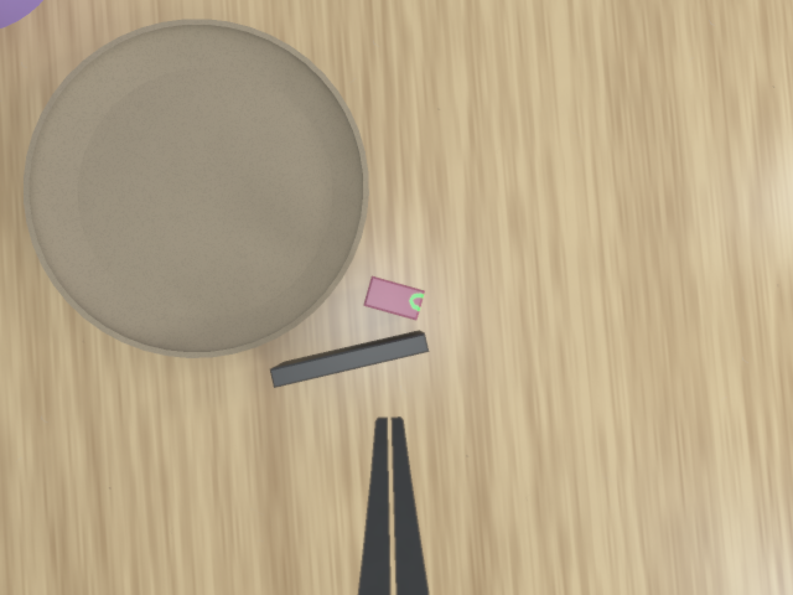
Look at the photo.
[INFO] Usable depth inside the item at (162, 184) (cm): 1 centimeter
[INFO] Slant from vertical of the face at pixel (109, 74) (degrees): 65°
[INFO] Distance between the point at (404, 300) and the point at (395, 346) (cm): 3 centimeters
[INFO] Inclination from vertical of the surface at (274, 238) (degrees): 90°
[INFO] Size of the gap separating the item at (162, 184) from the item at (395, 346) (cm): 1 centimeter
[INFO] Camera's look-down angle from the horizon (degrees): 88°
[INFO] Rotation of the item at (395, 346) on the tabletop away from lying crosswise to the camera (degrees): 13°
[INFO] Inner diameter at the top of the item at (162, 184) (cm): 15 centimeters
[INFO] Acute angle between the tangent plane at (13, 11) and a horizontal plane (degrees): 90°
